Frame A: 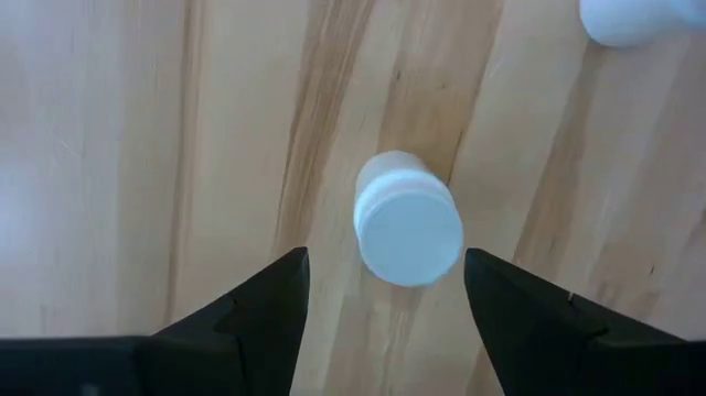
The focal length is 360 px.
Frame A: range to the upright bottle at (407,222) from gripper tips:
2.5 cm
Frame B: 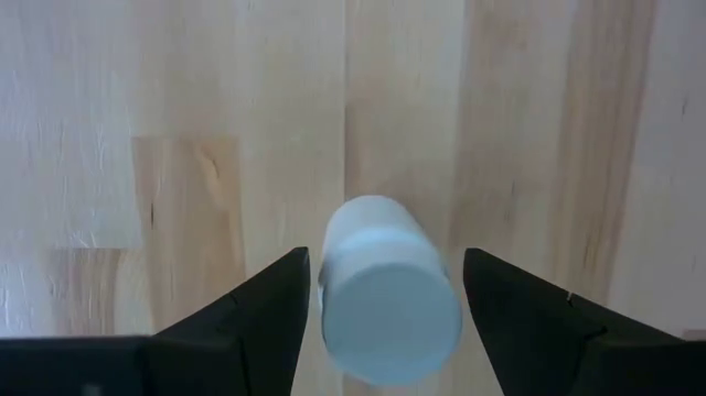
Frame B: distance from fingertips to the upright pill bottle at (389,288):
2.0 cm
